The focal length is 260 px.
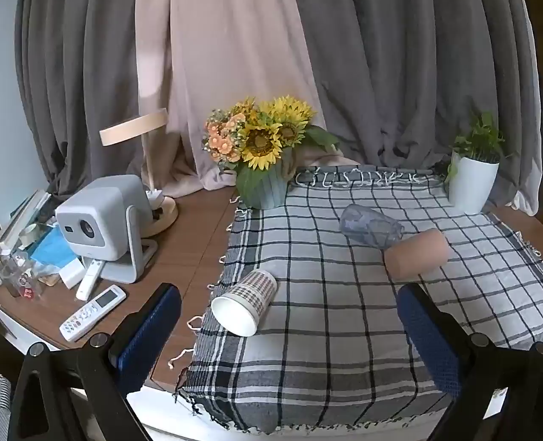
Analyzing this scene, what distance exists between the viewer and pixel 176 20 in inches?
20.39

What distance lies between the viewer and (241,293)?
13.83 inches

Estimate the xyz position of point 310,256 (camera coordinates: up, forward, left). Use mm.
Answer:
(-69, 499, -76)

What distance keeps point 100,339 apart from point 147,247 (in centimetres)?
54.2

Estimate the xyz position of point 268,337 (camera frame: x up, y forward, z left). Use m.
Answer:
(-0.171, 0.356, 0.007)

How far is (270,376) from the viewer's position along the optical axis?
0.986 ft

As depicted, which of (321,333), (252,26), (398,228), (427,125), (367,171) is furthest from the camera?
(367,171)

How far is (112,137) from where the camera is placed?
0.476 metres

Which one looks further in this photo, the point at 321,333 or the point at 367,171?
the point at 367,171

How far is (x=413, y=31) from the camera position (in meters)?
0.467

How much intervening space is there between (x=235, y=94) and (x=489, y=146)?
67.7 cm

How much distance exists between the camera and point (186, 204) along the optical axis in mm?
751

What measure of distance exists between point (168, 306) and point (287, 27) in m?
0.697

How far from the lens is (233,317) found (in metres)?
0.346

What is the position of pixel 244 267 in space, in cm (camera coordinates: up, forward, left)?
(-8.9, 49.0, 5.2)

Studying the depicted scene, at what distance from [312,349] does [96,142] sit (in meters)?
0.821

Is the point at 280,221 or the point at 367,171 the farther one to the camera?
the point at 367,171

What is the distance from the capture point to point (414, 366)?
27.5 centimetres

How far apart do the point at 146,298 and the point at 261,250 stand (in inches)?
9.97

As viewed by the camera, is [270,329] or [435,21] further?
[435,21]

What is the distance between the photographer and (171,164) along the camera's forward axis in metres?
0.799

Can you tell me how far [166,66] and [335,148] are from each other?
0.572 meters

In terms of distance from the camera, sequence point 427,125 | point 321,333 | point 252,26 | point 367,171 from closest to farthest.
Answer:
point 321,333 → point 252,26 → point 427,125 → point 367,171
